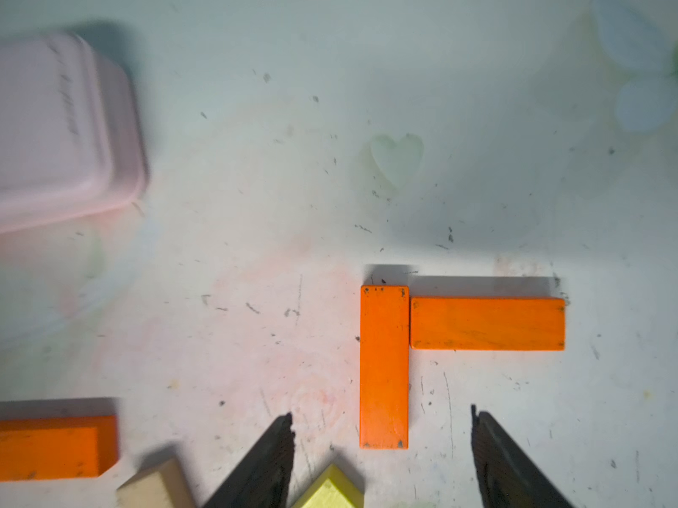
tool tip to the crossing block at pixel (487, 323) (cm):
9.7
